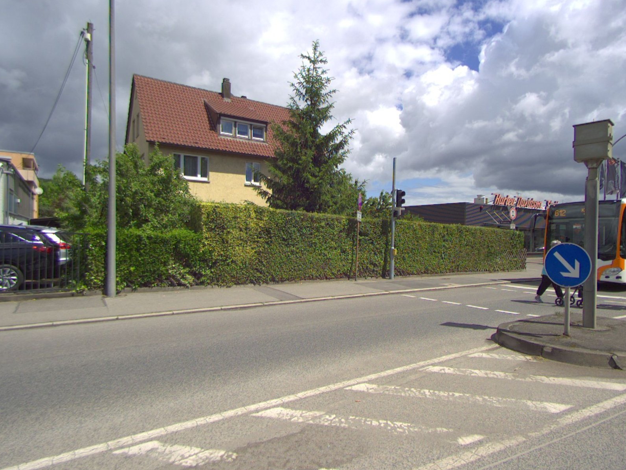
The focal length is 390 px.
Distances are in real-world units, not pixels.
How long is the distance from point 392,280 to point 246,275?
16.4 feet

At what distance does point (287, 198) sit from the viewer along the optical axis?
16.3 metres

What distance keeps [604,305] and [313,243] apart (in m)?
7.58

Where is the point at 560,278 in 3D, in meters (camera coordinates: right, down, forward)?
(3.47, 0.59, 5.42)

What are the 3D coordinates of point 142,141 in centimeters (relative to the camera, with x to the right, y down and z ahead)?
(-982, -519, 2231)

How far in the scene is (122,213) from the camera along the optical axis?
10.5 m

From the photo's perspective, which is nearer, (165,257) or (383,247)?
(165,257)

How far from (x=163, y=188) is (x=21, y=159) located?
48.9 metres

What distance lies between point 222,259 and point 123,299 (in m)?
2.84

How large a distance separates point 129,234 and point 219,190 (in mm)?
14953

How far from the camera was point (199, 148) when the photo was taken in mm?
23148

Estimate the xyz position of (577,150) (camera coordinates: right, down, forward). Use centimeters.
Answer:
(379, -117, 557)

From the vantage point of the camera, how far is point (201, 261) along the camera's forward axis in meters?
10.3

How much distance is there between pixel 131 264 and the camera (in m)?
9.24

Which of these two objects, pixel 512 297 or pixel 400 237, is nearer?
pixel 512 297

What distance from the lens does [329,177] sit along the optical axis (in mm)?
16463

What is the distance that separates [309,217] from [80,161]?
631 centimetres

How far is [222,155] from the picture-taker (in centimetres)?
2396

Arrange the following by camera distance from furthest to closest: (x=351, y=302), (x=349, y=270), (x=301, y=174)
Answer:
(x=301, y=174), (x=349, y=270), (x=351, y=302)

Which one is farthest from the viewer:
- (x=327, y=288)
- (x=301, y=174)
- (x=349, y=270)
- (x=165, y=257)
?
(x=301, y=174)

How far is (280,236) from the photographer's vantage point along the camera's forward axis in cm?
1165

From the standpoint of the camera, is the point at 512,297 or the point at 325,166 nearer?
the point at 512,297

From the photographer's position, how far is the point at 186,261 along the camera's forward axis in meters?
10.1
